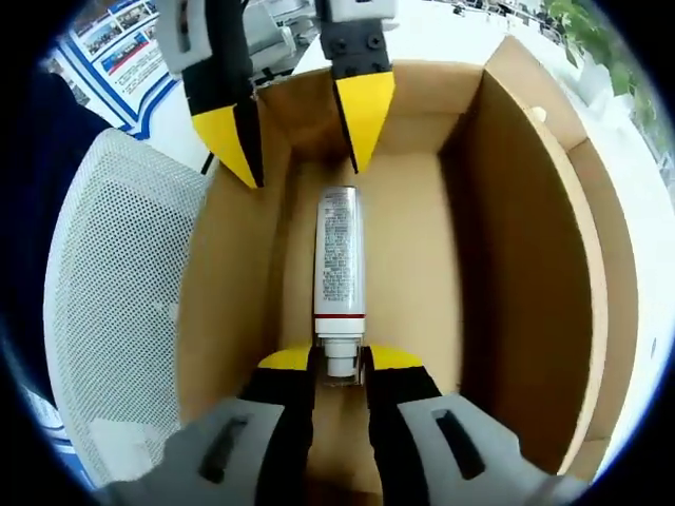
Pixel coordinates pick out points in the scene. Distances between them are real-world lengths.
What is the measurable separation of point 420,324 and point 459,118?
0.15 meters

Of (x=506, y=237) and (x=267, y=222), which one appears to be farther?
(x=267, y=222)

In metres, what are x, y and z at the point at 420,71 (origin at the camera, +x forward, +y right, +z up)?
(0.095, 0.049, 0.108)

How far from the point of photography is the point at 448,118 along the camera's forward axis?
127 millimetres

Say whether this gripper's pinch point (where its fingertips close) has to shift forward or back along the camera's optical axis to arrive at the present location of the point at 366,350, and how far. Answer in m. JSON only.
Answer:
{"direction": "back", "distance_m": 0.020}

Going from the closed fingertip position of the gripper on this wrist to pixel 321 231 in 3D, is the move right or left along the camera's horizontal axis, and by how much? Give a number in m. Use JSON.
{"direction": "left", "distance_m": 0.022}

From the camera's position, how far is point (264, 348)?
0.12 meters

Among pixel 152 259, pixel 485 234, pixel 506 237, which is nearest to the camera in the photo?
pixel 506 237

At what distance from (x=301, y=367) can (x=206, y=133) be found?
0.354 ft

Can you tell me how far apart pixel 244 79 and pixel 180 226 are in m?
0.16

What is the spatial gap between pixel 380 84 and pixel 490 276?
125 mm

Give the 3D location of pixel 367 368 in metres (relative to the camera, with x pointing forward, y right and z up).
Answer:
(0.090, 0.013, -0.054)

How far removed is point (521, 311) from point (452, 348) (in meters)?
0.05

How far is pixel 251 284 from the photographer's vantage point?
4.71 inches

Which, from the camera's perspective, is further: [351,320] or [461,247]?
[461,247]

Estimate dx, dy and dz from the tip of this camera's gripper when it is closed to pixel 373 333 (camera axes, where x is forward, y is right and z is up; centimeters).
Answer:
(0.6, 1.1, 0.1)

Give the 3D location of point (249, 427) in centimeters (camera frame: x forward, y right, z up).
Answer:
(4.3, -2.5, -5.0)

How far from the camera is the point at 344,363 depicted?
0.11 metres

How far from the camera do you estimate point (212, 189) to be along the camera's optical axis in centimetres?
8.9

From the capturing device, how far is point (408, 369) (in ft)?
0.25

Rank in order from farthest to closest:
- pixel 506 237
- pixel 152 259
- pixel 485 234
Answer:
pixel 152 259, pixel 485 234, pixel 506 237

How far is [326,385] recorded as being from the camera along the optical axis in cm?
11.9

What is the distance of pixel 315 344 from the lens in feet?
0.45

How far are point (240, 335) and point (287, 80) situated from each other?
0.509ft

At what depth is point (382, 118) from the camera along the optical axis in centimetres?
7.4

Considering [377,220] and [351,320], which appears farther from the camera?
[377,220]

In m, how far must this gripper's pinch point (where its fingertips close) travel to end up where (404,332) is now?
0.03
